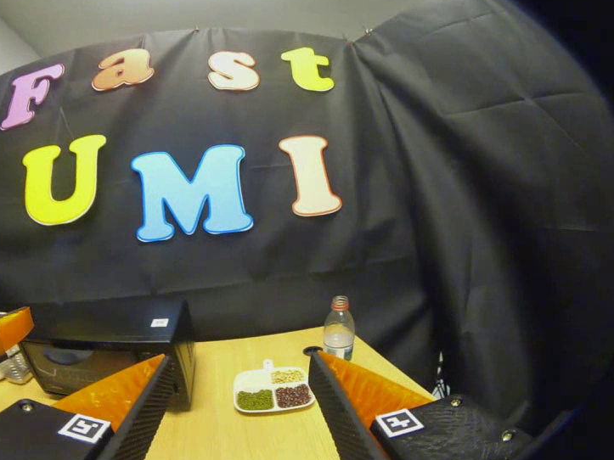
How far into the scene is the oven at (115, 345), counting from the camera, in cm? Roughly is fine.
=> Somewhere near 31 centimetres.
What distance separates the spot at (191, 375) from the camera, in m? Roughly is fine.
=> I'd say 0.43 metres.
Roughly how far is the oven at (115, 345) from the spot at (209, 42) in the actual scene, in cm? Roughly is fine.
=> Roughly 113 centimetres.
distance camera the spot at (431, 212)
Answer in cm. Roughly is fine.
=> Around 83 centimetres.
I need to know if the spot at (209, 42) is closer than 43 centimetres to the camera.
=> No.
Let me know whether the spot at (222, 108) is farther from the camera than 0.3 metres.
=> Yes.
